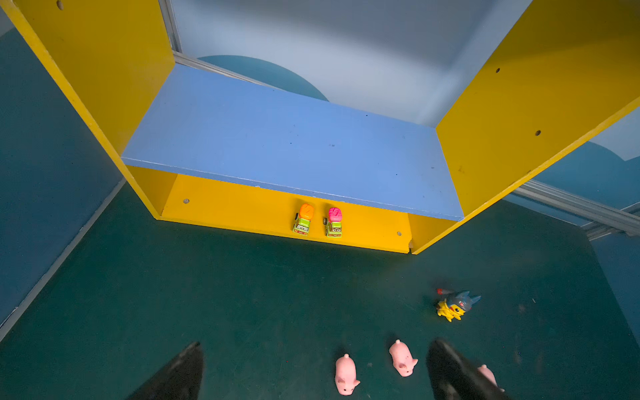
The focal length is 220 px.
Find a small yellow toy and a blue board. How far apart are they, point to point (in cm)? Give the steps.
Small yellow toy: pixel (454, 306), depth ≈ 38.9 cm
Blue board: pixel (223, 128), depth ≈ 32.6 cm
Gap in the image plane ≈ 45.9 cm
Depth gap = 38.9 − 32.6 = 6.3 cm
Distance = √(gap in the image plane² + depth gap²) = √(45.9² + 6.3²) = 46.3 cm
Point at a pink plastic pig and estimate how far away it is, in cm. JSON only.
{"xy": [405, 361], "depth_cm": 34.8}
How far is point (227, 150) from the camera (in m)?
0.311
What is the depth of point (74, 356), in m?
0.285
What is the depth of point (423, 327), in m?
0.401
